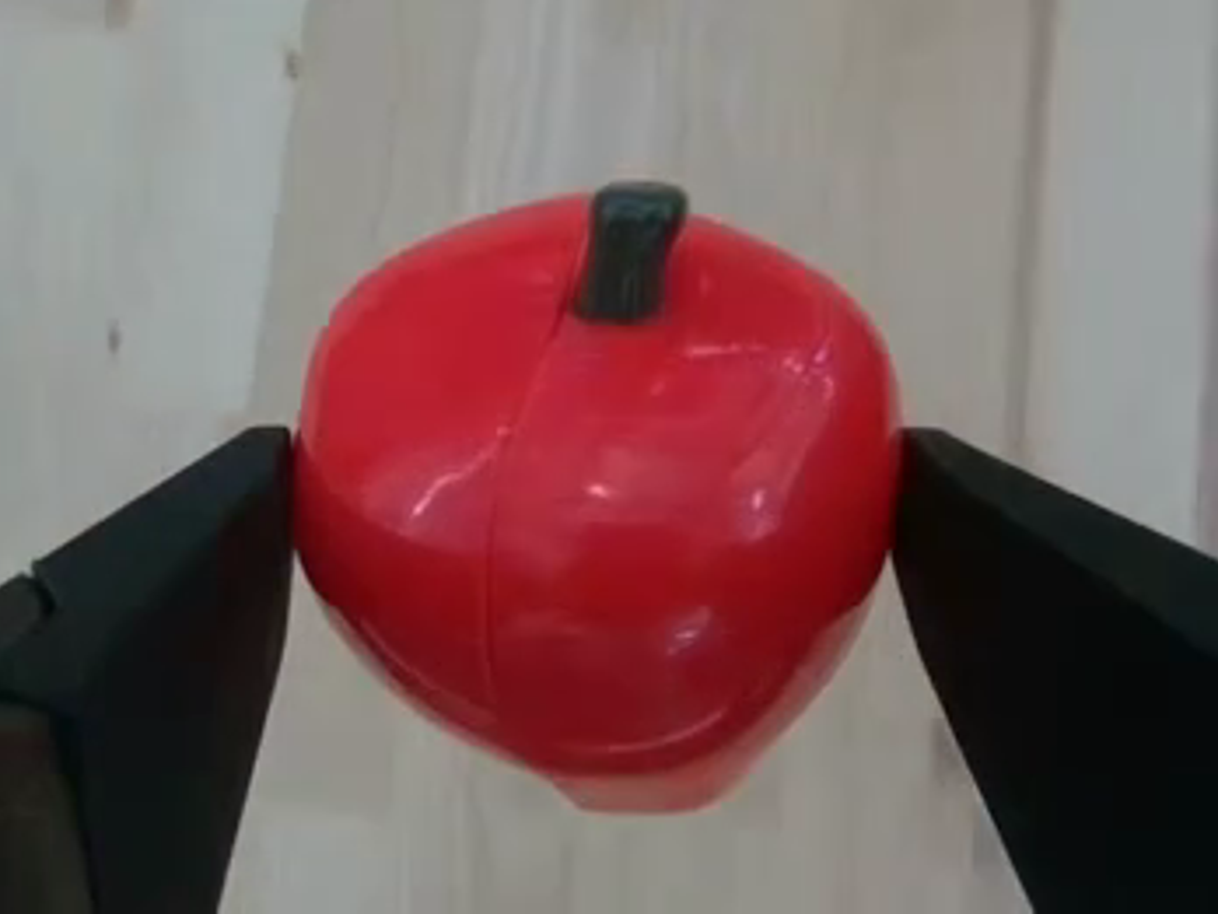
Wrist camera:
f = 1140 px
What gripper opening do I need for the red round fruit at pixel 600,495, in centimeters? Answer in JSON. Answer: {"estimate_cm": 5.1}
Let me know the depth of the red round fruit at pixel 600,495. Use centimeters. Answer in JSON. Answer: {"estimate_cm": 8.6}
